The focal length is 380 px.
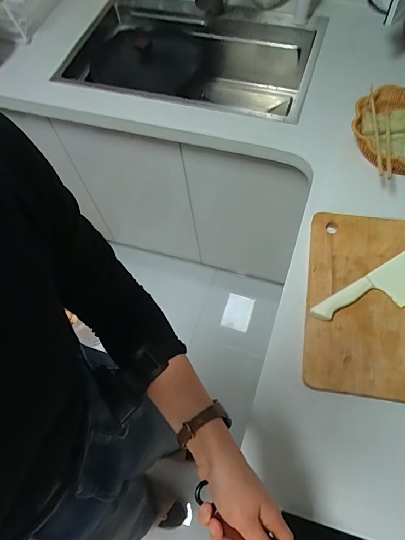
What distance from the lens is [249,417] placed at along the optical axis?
614mm

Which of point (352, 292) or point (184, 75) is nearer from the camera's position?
point (352, 292)

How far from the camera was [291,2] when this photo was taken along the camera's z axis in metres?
1.137

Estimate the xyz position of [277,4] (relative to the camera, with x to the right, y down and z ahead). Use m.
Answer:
(0.213, -0.750, 1.103)

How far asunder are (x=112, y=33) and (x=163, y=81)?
0.239m

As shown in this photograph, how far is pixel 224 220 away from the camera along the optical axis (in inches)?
54.95

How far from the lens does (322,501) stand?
21.39 inches

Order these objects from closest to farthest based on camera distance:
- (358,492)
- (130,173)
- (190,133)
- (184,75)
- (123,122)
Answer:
(358,492) < (190,133) < (123,122) < (184,75) < (130,173)

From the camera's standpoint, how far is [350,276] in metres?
0.709

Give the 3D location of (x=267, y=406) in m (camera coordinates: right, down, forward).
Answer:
(0.109, 0.230, 0.620)

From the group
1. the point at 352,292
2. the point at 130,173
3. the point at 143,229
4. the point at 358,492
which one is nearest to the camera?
the point at 358,492

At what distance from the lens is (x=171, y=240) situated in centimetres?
167.6

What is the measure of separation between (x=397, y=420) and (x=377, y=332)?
0.147 m

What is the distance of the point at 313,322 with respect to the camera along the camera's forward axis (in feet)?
2.149

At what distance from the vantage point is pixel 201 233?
1.535m

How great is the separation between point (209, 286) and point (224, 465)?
1.504m

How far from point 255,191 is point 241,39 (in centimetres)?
52.6

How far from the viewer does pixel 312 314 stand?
0.656 meters

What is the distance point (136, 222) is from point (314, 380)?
48.98 inches

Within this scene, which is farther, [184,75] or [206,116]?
[184,75]

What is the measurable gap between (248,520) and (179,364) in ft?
0.559

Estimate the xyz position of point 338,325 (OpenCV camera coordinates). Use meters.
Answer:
(0.240, 0.097, 0.653)

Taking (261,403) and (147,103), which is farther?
(147,103)
